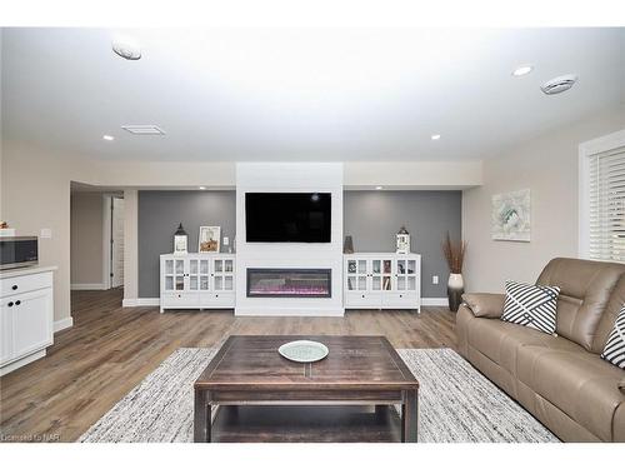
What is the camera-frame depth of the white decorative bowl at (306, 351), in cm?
186.6
